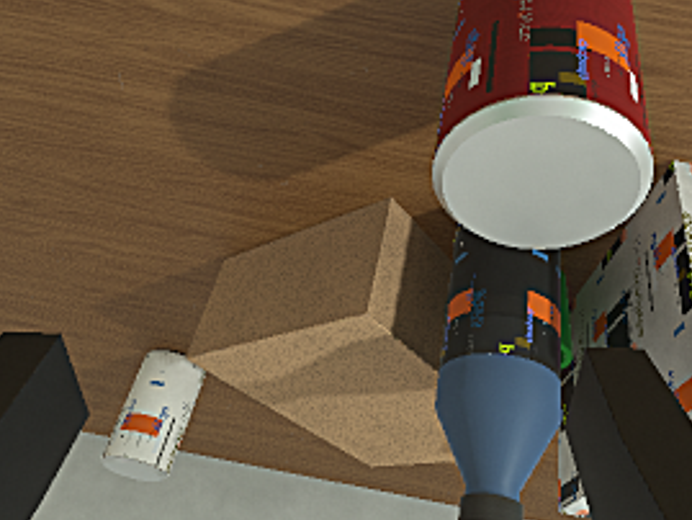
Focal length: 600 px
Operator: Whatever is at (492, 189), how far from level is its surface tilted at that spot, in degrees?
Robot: 0
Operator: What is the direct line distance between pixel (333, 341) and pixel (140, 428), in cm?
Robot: 32.2
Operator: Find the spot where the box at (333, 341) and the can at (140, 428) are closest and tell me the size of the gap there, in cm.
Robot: 17.7
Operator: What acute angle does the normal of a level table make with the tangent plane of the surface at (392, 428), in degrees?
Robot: 90
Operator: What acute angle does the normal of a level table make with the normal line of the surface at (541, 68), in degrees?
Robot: 90
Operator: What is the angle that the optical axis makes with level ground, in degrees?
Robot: 35
